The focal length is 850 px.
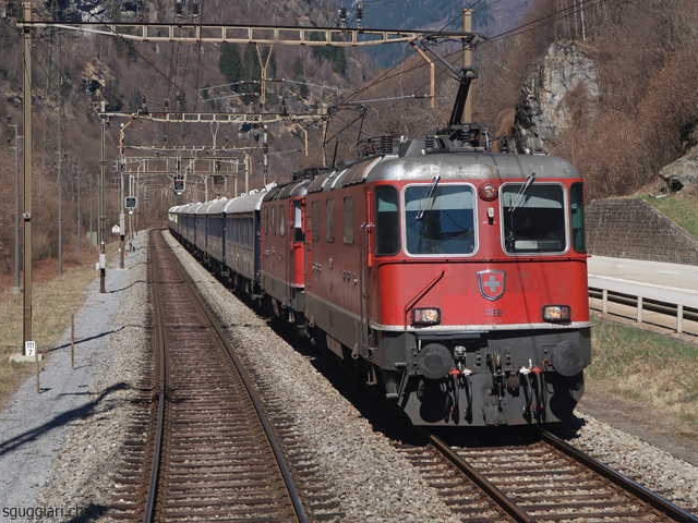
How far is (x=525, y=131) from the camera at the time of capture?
53.9m

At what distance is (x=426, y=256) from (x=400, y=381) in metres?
1.42

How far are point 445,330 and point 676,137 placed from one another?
3470 centimetres

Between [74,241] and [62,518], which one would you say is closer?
[62,518]

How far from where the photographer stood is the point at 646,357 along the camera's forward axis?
44.3 feet

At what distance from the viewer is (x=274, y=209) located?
62.4 feet

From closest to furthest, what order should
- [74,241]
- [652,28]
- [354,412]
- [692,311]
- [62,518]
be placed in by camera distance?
[62,518] → [354,412] → [692,311] → [652,28] → [74,241]

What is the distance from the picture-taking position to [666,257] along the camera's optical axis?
109 ft

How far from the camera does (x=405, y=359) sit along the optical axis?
9168 millimetres

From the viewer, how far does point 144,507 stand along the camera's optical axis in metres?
7.60

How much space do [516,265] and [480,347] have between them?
3.24ft

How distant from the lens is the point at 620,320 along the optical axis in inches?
690

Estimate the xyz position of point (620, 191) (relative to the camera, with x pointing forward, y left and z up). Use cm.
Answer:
(4295, -1356, 352)

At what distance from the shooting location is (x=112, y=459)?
30.2 ft

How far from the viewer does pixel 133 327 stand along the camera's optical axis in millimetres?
20666

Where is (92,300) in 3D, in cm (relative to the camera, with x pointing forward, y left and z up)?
(2737, 827, -125)

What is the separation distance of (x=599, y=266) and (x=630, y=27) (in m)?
26.0

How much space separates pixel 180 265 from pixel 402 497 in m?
38.6

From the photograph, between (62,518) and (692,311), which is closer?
(62,518)

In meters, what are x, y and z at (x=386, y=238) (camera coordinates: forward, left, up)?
(9.38, -0.41, 0.26)

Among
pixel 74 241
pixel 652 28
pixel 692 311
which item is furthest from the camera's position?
pixel 74 241

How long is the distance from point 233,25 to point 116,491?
34.9 ft

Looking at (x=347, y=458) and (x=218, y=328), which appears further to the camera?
(x=218, y=328)
